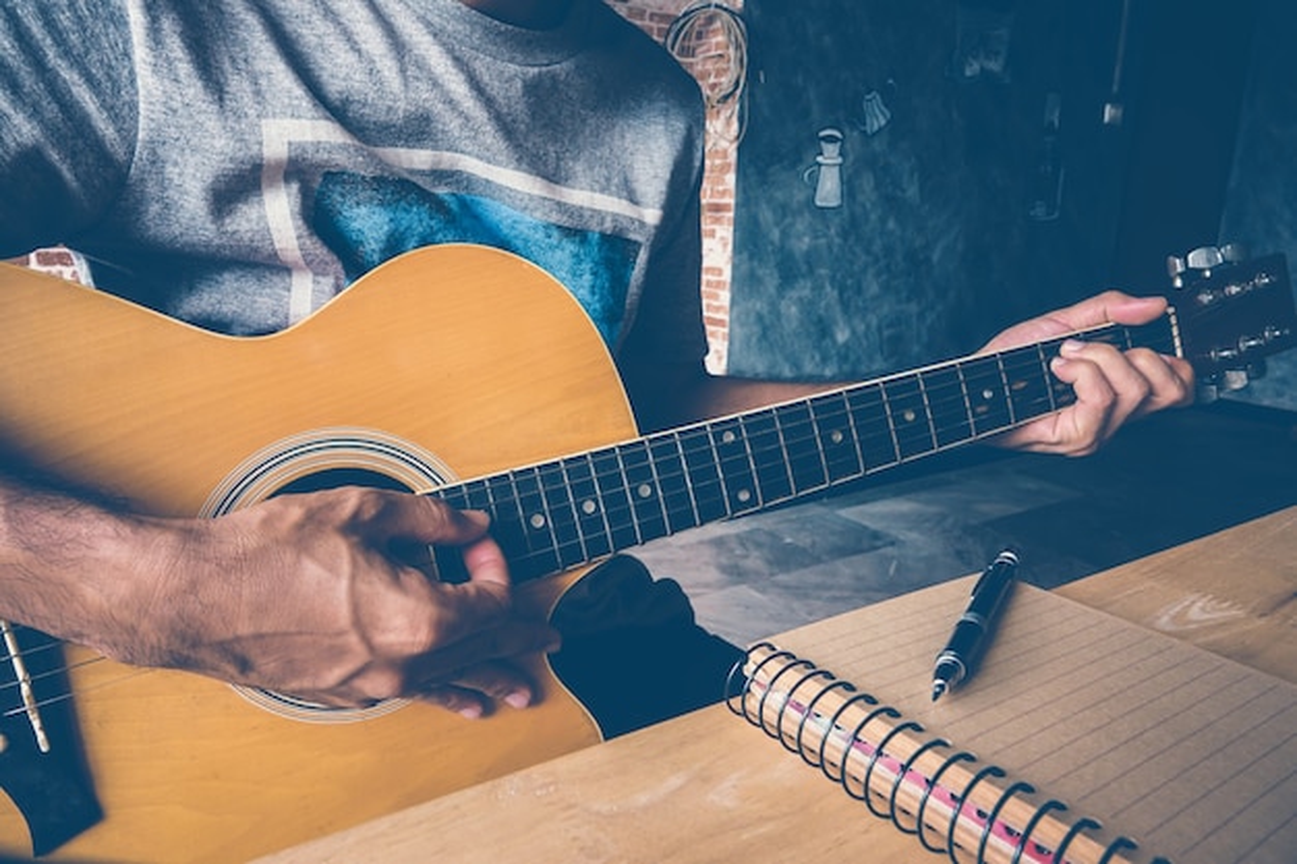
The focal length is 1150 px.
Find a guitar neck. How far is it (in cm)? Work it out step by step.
Position in the image: (769, 454)
Endpoints: (496, 529), (1173, 342)
Span in the image = √((1173 - 496)² + (529 - 342)²) = 702 px
Real span ≈ 49.7 cm
Depth = focal length · real span / span in the image = 1150 · 49.7 / 702 = 81.4 cm
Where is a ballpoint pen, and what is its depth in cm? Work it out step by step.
Position in the image: (974, 624)
Endpoints: (935, 701), (1012, 552)
Span in the image = √((1012 - 935)² + (701 - 552)²) = 168 px
Real span ≈ 9.1 cm
Depth = focal length · real span / span in the image = 1150 · 9.1 / 168 = 62.3 cm
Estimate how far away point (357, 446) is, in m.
0.731
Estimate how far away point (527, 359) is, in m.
0.777
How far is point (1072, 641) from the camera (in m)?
0.642
